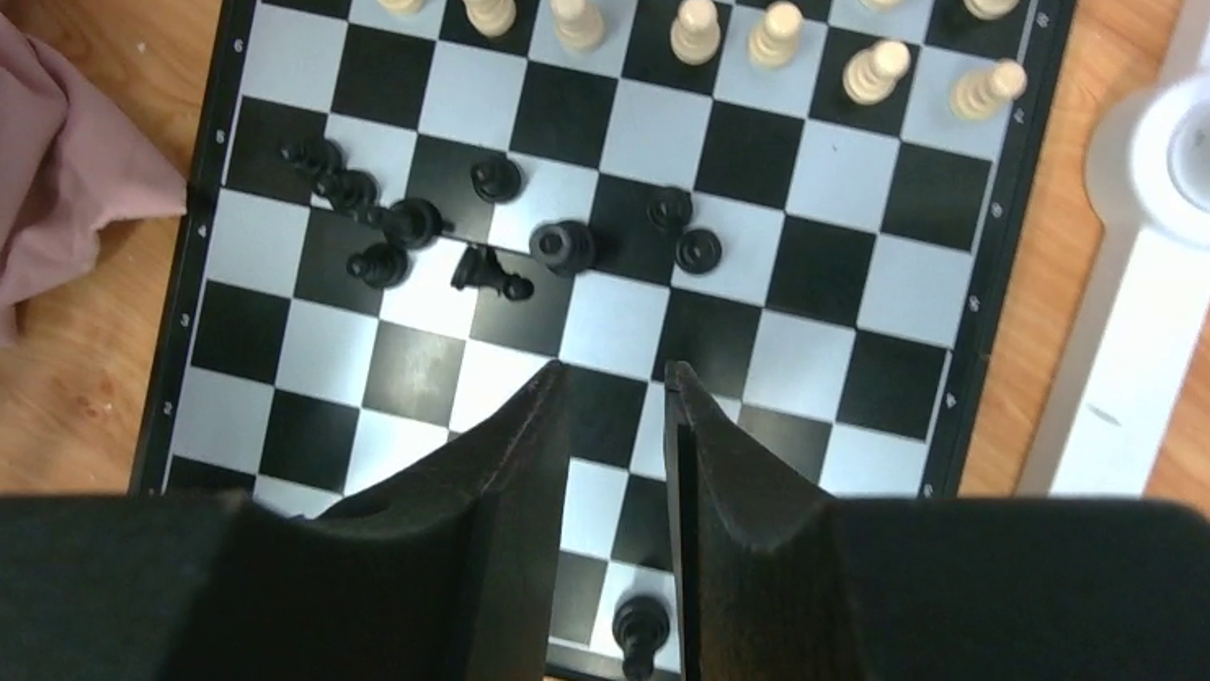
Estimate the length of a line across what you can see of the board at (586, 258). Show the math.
Real size ~ 27.8 cm
Opposite edges: (191, 183), (992, 337)
Apparent size = sqrt((992 - 191)**2 + (337 - 183)**2) = 816 px
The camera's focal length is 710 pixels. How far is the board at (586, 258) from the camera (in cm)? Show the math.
Depth = focal length * real size / apparent size = 710 * 27.8 / 816 = 24.2 cm
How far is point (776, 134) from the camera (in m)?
0.23
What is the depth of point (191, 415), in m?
0.24
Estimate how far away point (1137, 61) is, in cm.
24.3
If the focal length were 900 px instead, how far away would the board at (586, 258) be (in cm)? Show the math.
Depth = focal length * real size / apparent size = 900 * 27.8 / 816 = 30.7 cm
